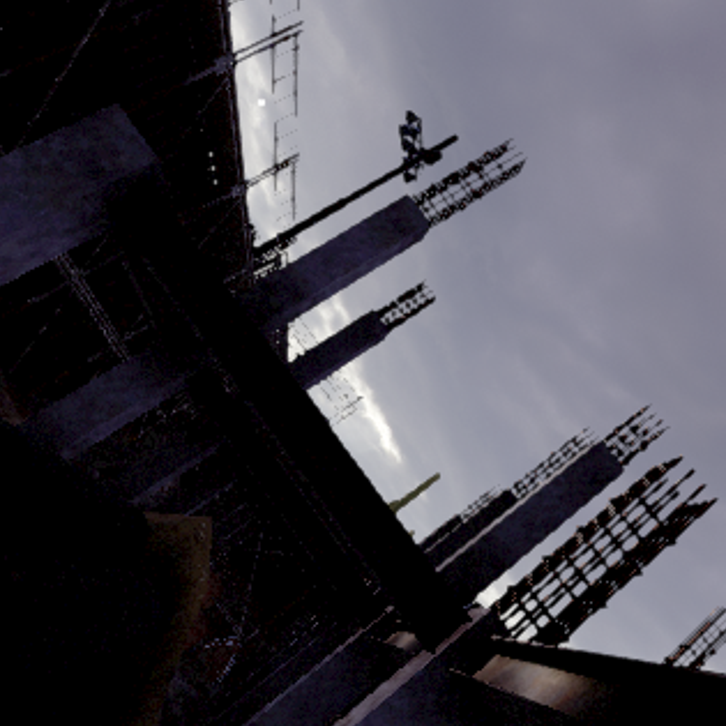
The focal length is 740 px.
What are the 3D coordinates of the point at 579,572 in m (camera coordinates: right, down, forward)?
(1.69, 1.63, 5.49)

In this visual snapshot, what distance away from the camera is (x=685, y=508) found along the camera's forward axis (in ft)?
20.4

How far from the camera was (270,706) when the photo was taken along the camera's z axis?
31.6 feet

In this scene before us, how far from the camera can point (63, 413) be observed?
10.5 meters

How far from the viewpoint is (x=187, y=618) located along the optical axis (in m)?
10.9

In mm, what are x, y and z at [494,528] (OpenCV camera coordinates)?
(1949, 2446, 10496)

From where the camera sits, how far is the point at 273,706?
9.54 m

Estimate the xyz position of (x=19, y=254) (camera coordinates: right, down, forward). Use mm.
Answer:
(-2677, -831, 6163)

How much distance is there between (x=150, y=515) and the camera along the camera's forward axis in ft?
43.0

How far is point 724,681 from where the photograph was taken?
2.32m

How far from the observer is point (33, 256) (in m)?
6.30

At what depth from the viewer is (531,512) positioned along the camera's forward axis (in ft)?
34.8
